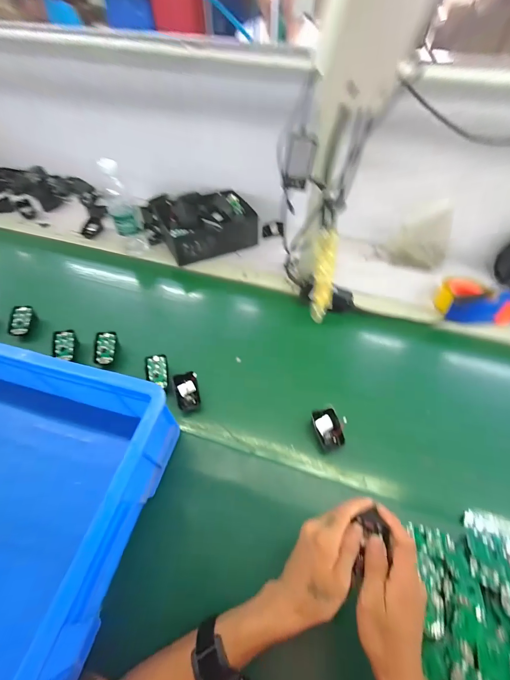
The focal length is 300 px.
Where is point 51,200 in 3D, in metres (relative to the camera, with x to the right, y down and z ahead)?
(-0.740, -0.504, 1.081)

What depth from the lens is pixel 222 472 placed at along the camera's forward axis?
19.48 inches

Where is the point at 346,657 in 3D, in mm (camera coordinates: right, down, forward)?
(122, 424, 399)

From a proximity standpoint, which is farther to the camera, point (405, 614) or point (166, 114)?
point (166, 114)

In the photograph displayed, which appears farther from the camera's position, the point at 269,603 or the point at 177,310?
the point at 177,310

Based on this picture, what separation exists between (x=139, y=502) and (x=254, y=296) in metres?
0.751

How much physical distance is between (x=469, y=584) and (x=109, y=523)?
463 millimetres

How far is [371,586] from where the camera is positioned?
31.1 centimetres

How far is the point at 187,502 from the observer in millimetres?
472

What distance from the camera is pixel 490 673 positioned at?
335mm

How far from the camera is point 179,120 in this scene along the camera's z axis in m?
1.636

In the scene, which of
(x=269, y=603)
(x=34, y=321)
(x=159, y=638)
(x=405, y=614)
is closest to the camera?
(x=405, y=614)

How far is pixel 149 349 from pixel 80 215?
0.488 metres

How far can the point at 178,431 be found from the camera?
1.676ft

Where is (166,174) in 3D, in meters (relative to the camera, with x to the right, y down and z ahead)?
(-0.521, -0.981, 1.761)

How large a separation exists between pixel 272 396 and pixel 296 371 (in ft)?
0.401

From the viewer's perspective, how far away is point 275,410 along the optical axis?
1.055 meters

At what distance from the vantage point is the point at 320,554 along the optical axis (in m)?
0.317

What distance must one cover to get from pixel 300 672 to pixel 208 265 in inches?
31.27

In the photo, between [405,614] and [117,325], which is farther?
[117,325]

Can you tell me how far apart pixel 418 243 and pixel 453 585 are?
0.719 metres

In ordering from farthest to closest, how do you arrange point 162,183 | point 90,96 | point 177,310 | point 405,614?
point 162,183 > point 90,96 > point 177,310 > point 405,614

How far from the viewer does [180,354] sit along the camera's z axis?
3.298ft
